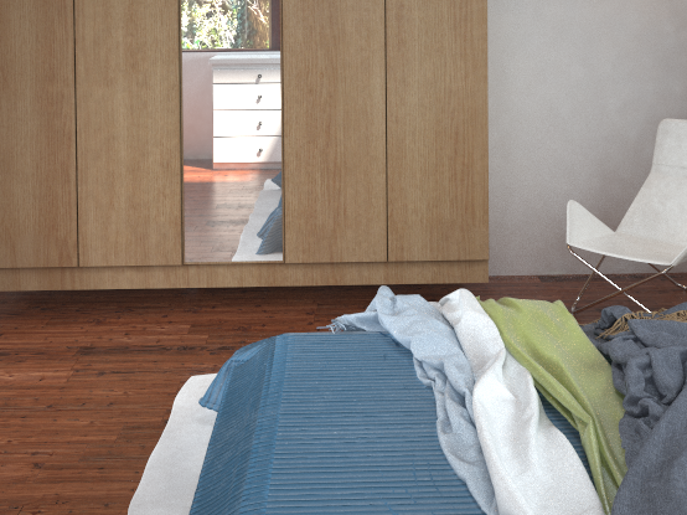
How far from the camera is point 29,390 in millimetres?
4008

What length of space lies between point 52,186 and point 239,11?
1.09m

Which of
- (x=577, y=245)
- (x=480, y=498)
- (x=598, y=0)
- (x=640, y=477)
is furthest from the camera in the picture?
(x=598, y=0)

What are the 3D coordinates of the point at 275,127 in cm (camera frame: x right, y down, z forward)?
(-29, -55, 464)

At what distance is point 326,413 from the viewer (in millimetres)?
2921

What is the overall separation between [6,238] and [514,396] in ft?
8.72

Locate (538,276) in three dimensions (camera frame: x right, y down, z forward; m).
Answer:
(0.95, 0.08, 5.38)

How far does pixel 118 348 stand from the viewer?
14.6 ft

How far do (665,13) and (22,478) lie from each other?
139 inches

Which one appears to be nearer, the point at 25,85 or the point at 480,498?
the point at 480,498

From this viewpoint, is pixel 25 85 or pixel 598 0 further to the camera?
pixel 598 0

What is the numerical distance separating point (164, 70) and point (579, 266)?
2247mm

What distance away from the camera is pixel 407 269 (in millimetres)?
4804

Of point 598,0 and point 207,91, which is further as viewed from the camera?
point 598,0

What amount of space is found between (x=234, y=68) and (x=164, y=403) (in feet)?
4.81

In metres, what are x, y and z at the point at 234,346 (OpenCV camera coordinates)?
(-0.42, 0.34, 4.42)

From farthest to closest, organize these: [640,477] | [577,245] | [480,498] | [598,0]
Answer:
[598,0], [577,245], [480,498], [640,477]

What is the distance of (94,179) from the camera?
467cm

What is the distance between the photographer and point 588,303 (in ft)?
16.1

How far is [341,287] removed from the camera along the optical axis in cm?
524

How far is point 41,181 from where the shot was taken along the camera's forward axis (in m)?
4.68

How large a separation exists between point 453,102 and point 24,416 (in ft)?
6.82

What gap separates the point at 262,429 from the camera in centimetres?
285
